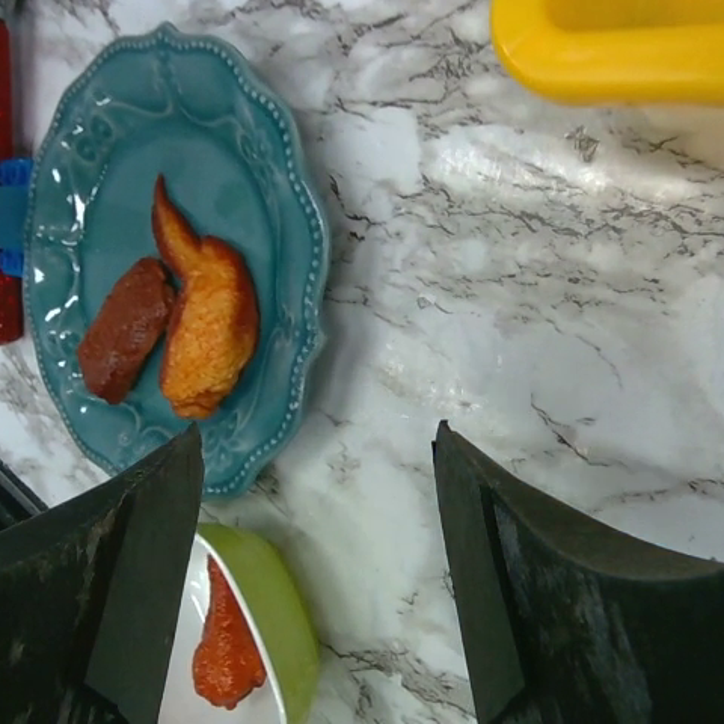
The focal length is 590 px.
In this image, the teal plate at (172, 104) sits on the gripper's left.
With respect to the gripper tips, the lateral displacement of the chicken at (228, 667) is four centimetres to the left.
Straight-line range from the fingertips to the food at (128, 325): fifteen centimetres.
